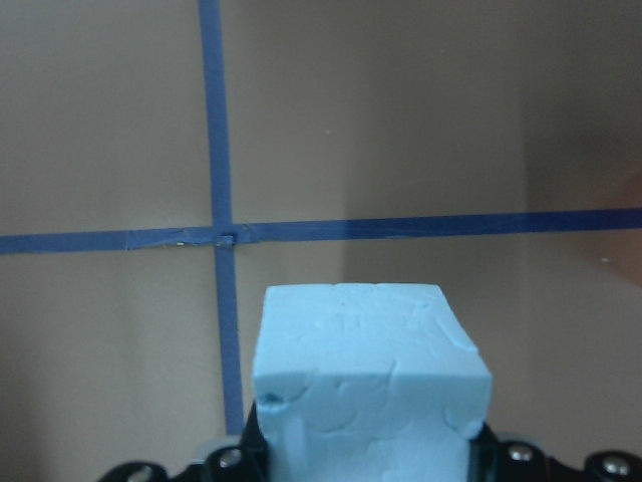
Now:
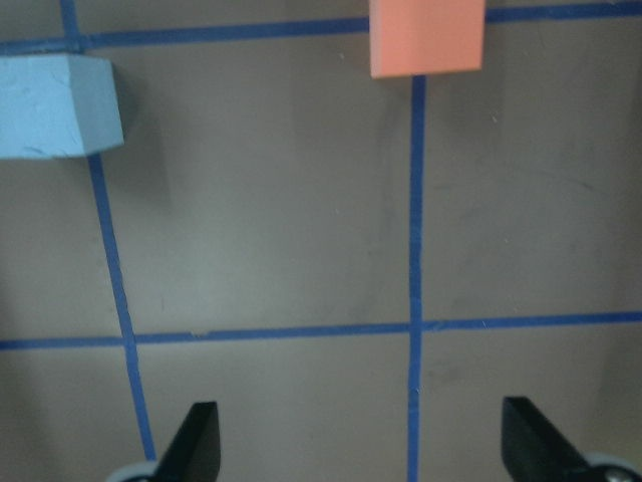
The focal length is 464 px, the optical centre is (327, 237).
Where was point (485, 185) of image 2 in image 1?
out of view
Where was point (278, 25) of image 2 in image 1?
[523, 221]
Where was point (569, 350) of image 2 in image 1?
out of view
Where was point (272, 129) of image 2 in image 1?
[502, 359]
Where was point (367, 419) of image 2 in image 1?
out of view
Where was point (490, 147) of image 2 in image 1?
out of view
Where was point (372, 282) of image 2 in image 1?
out of view
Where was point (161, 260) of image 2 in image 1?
out of view
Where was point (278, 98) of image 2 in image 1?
[515, 318]
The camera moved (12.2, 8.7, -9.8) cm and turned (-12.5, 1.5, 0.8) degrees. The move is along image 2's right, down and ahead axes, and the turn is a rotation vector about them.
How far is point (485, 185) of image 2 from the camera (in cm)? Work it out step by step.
Same point in image 1: out of view, so can't triangulate
Depth by eye ≈ 35.1 cm
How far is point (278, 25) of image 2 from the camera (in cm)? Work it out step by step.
Same point in image 1: (523, 221)
Lens distortion: small
Corrected for the turn = (523, 221) rotated by (12.5, -1.5, -0.8) degrees = (514, 115)
Shift in x = 514 - 278 = 236 px
Pixels from centre = 514 - 327 = 187 px
Depth = (focal length * move right - pixels from centre * move ahead) / shift = (464 * 12.2 - 187 * (-9.8)) / 236 = (5660.8 - (-1832.6)) / 236 = 7493.4 / 236 = 31.8 cm
